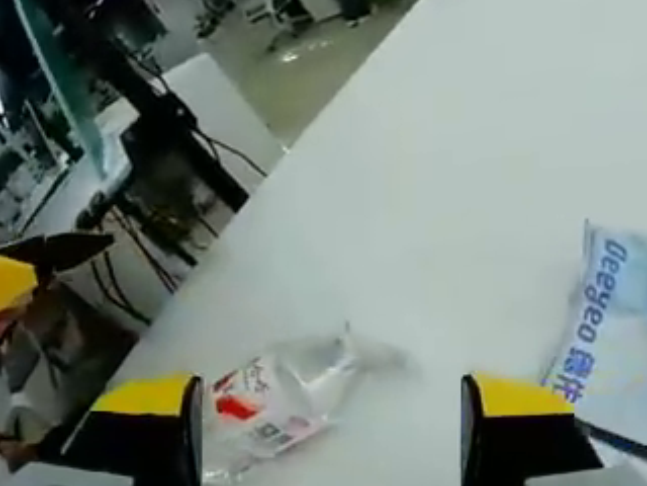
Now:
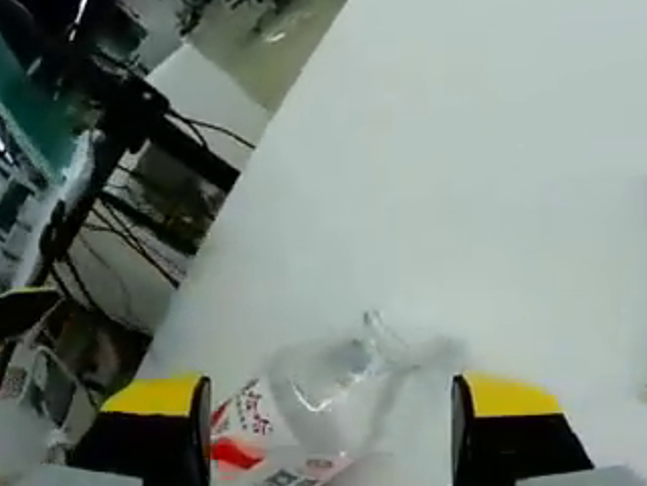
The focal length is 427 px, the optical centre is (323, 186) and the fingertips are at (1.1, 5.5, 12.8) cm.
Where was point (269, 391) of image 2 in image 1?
[271, 365]
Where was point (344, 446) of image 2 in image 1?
[324, 413]
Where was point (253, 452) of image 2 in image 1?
[252, 406]
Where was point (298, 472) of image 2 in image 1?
[281, 427]
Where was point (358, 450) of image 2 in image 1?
[326, 421]
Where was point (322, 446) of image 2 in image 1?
[304, 409]
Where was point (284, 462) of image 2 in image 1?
[273, 418]
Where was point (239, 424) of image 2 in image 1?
[243, 386]
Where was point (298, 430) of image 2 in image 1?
[291, 396]
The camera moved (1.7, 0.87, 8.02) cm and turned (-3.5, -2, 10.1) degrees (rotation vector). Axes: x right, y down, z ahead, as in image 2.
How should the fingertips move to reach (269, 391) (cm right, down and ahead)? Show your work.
In image 1: (271, 365)
Lens distortion: noticeable, but triangulation still works here
Corrected for the turn = (271, 365) rotated by (3.5, 2, -10.1) degrees = (316, 340)
Parallax in y = 340 − 391 = -51 px
Pixels from centre = 340 − 186 = 154 px
Depth = (focal length × move down − pixels from centre × move ahead) / parallax = (427 × 0.87 − 154 × 8.02) / (-51) = (371.49 − 1235.08) / (-51) = -863.59 / (-51) = 16.9 cm
Right of the camera ≈ -2.3 cm
Down from the camera ≈ 8.9 cm
Offset = (right, down, depth) − fingertips = (-2.3, 8.9, 16.9) − (1.1, 5.5, 12.8) = (-3.4, 3.4, 4.1) cm
Is that point where the fingertips would close? no
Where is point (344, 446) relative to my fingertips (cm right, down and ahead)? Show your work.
In image 1: (324, 413)
Lens distortion: too large to triangulate
Estimated depth ≈ 15.5 cm
Right of the camera ≈ 0.9 cm
Down from the camera ≈ 10.9 cm
Offset = (right, down, depth) − fingertips = (0.9, 10.9, 15.5) − (1.1, 5.5, 12.8) = (-0.2, 5.4, 2.7) cm
Is that point where the fingertips would close? no
